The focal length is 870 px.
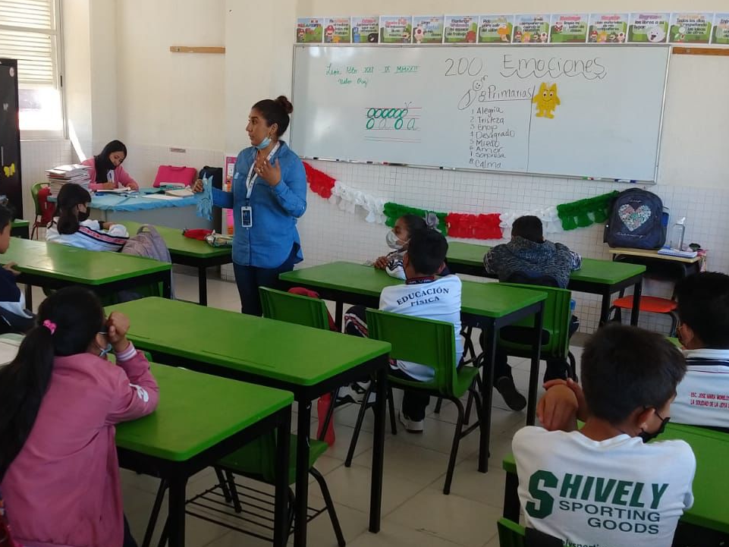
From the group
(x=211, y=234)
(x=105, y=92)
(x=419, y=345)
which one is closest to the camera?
(x=419, y=345)

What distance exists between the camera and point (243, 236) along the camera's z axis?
172 inches

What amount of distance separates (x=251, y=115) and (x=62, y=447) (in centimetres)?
248

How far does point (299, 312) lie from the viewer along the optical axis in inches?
143

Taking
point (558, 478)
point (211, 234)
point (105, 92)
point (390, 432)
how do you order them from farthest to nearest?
point (105, 92) > point (211, 234) > point (390, 432) > point (558, 478)

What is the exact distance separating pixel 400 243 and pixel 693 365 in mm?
2132

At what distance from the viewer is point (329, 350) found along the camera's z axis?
282 centimetres

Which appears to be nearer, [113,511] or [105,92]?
[113,511]

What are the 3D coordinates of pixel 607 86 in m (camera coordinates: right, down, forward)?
(1.64, -1.26, 6.16)

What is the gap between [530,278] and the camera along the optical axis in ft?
14.3

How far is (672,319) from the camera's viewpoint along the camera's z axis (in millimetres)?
5995

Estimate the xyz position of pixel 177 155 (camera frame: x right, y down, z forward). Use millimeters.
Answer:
(-1734, -1098, 8051)

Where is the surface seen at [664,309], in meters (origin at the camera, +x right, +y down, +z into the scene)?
(1.87, 0.23, 5.66)

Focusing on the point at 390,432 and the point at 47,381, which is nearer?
the point at 47,381

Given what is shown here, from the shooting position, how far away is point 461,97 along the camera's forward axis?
665 centimetres

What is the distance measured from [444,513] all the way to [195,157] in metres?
5.35

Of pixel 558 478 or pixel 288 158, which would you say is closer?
pixel 558 478

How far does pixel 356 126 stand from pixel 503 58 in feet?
4.25

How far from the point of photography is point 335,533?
3027 millimetres

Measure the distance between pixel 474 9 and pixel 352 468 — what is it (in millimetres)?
4064

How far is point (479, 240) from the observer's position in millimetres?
6705

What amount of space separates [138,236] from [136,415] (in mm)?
2561

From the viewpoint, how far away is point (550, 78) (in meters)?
6.33
